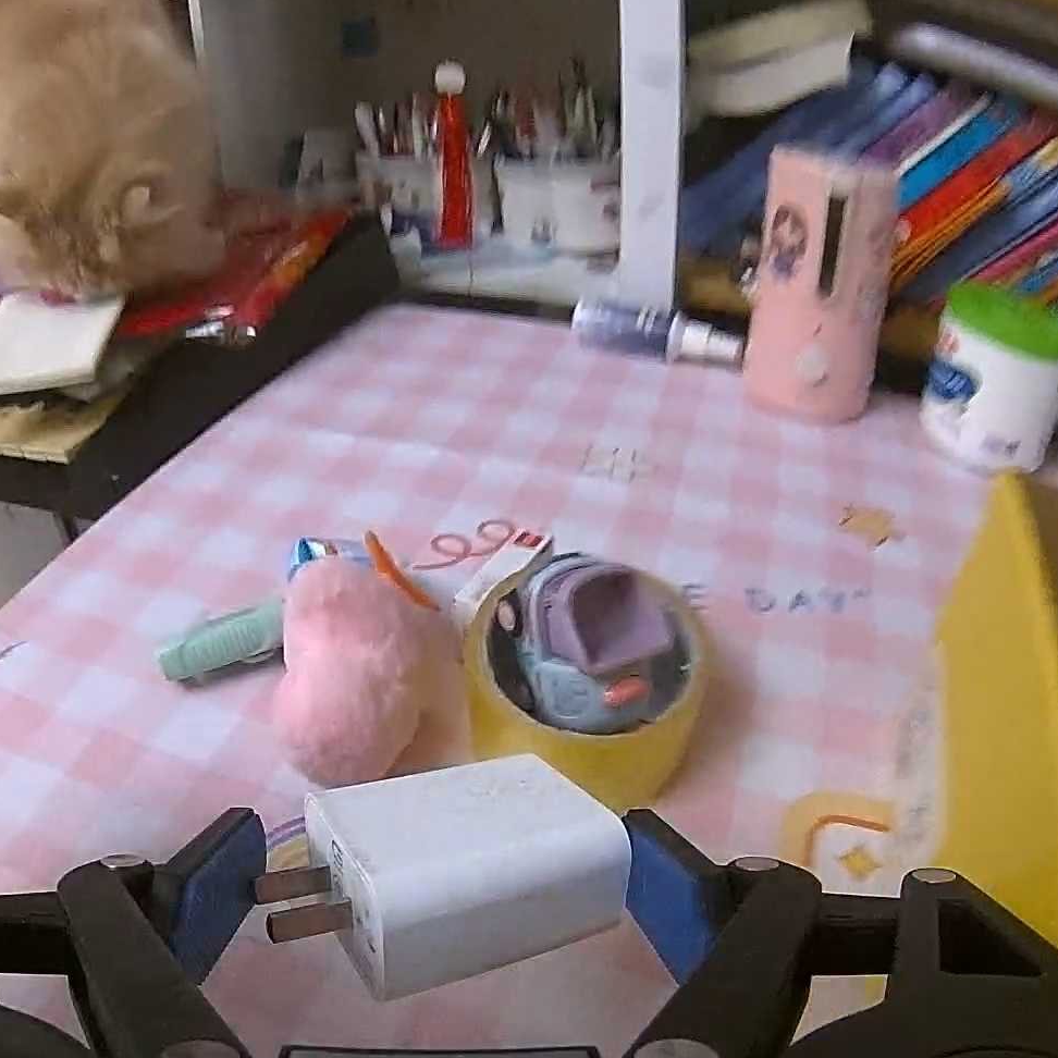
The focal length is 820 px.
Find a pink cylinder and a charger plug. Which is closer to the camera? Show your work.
Pink cylinder: at (831, 210), depth ≈ 37.4 cm
Charger plug: at (450, 873), depth ≈ 11.9 cm
Comparison: 11.9 < 37.4
Closer to the camera: charger plug
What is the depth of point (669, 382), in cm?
50.5
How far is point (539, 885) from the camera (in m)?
0.12
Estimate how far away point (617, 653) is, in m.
0.26
